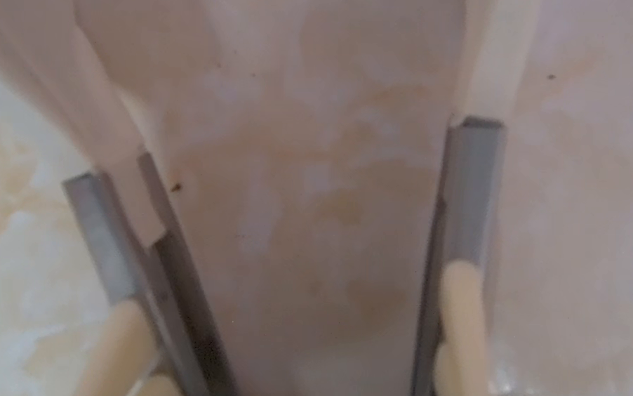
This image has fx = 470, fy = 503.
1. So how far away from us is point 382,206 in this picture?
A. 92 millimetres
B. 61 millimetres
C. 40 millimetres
A
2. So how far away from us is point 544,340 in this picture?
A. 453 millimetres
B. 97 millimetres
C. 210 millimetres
B
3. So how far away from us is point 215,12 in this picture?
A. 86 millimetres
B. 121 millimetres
A
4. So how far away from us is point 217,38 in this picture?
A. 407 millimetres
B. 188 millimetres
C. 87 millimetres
C
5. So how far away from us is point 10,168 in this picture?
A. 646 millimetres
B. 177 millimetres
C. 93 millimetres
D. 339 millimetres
C
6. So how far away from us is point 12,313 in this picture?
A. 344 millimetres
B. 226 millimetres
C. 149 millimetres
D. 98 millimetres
D
